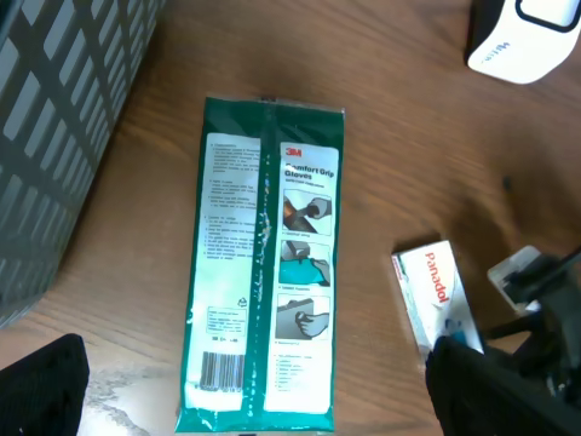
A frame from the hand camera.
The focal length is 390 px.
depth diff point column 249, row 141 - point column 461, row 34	-9.9 cm.
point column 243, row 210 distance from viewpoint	35.3 cm.
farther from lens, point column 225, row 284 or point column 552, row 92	Point column 552, row 92.
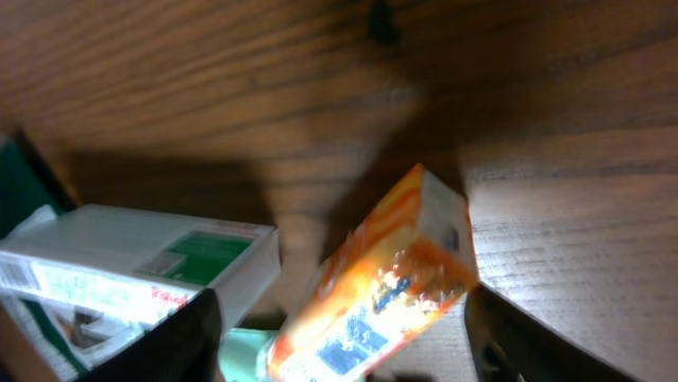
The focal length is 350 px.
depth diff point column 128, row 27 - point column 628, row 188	3.4 cm.
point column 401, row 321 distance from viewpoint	9.1 cm.
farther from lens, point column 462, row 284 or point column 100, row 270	Point column 100, row 270.
